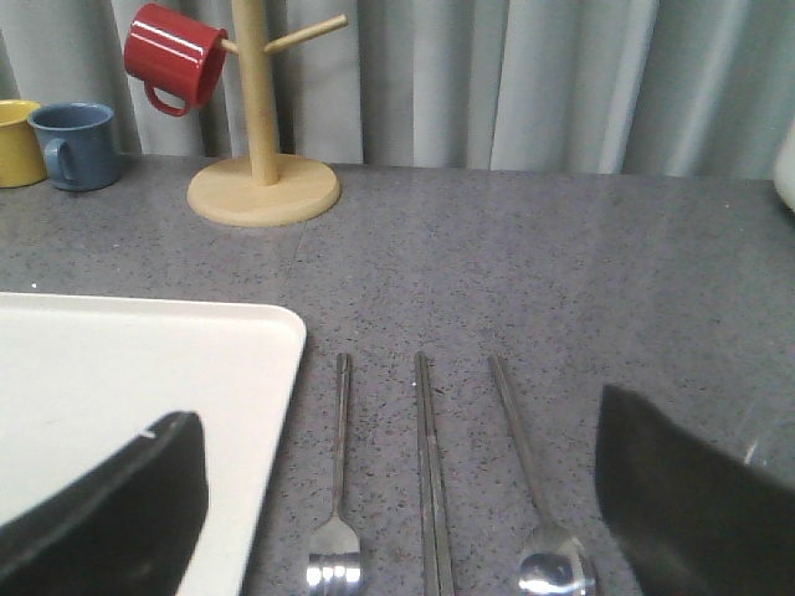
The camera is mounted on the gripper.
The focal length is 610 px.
Question: Going 300 millimetres along the direction the fingers point: short of the shiny silver utensil at [555, 565] still? Write 1 for yes and 0 for no.
Answer: 0

Question: Estimate how far the shiny silver utensil at [555, 565] sits to the left or right of the gripper tips. Answer in millimeters.
Answer: right: 74 millimetres

Question: Along the approach axis, how far is the tray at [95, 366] ahead of the jaws? Answer in millimeters.
Answer: 253 millimetres

Question: What lateral offset do the fingertips have to make up to be aligned with the tray? Answer in millimeters.
Answer: left: 197 millimetres

